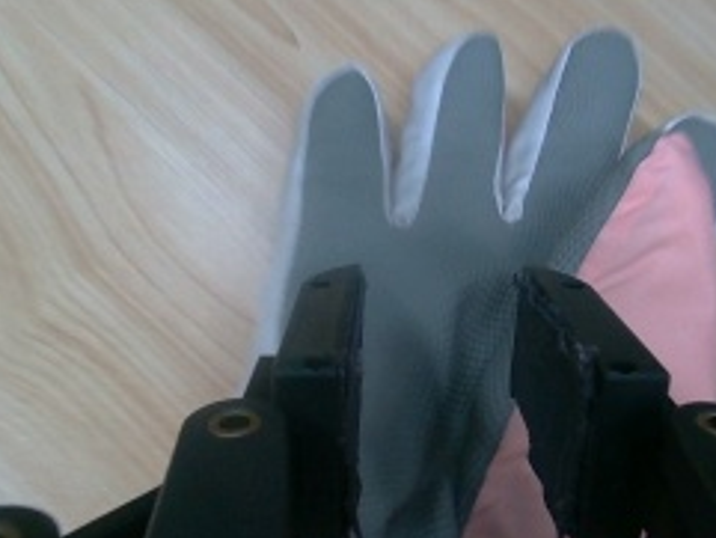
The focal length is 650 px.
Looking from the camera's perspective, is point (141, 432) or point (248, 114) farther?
point (248, 114)

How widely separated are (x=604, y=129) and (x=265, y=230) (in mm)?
91

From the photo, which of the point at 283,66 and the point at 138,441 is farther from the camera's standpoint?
the point at 283,66

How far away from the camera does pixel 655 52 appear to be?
0.218 meters

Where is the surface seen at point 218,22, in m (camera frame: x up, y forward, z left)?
(0.074, 0.198, 0.042)

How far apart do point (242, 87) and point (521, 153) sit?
82mm

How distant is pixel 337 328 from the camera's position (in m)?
0.085

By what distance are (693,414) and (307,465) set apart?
0.045m

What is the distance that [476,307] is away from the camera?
5.22 inches

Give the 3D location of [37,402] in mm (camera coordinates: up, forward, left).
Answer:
(-31, 147, 73)

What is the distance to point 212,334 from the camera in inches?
6.23

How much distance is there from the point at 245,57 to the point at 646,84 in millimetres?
129

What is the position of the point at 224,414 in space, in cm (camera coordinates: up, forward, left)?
(-1.7, 7.3, 1.5)

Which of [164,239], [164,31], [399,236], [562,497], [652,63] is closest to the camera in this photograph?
[562,497]

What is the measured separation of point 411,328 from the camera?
126 mm

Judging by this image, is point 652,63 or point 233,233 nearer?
point 233,233

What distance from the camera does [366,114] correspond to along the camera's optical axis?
0.532 ft

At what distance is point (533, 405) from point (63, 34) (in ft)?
0.556

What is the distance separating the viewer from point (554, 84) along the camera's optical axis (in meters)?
0.168

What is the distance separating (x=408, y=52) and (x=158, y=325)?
0.113m

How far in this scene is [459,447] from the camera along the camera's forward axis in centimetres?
11.9

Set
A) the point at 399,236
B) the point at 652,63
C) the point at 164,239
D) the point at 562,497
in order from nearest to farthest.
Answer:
the point at 562,497 < the point at 399,236 < the point at 164,239 < the point at 652,63

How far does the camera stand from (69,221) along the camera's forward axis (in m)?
0.166
